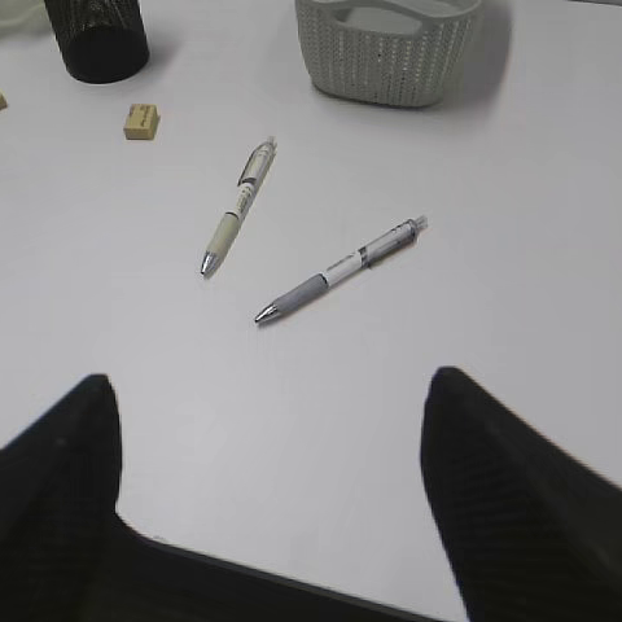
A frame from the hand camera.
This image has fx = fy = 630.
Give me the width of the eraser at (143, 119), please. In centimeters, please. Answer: ~2.5cm.
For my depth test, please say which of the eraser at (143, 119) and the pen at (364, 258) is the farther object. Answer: The eraser.
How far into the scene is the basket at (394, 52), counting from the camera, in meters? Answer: ~0.477m.
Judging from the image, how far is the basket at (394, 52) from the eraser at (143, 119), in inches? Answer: ~8.0in.
